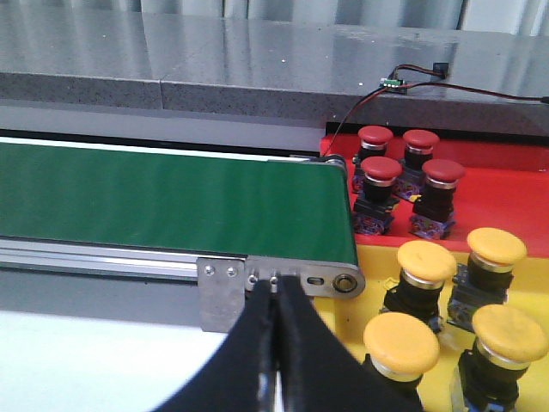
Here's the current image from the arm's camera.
[request] For this image, determine the depth of pixel (531,17). Measure in inches. Format: JSON
[reply] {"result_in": 39.3}
[request] What's the as-the-crow-flies distance from pixel (475,215) to pixel (59,101) in inches? Format: JSON
[reply] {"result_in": 21.3}
[request] Camera-to-pixel (192,171) range in inches? Format: JSON
[reply] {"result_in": 15.4}
[request] Please report the distance between the lens and pixel (321,134). Measure in inches. Format: JSON
[reply] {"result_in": 22.7}
[request] Tell me if pixel (59,101) is farther away than pixel (475,215). Format: JSON
[reply] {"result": true}
